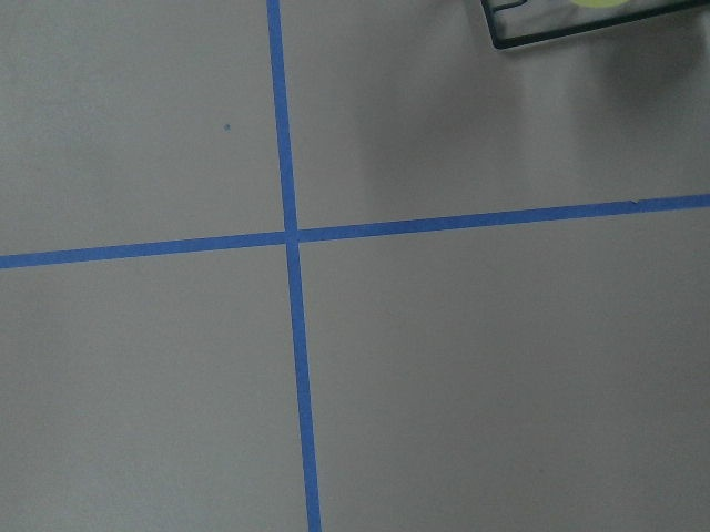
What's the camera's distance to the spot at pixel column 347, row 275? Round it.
Around 41 cm
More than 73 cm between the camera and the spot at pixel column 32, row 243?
No
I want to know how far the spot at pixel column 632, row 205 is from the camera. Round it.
Around 40 cm
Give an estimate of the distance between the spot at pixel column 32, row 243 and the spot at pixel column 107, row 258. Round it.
Around 6 cm
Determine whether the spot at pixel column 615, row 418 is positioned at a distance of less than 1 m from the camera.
Yes
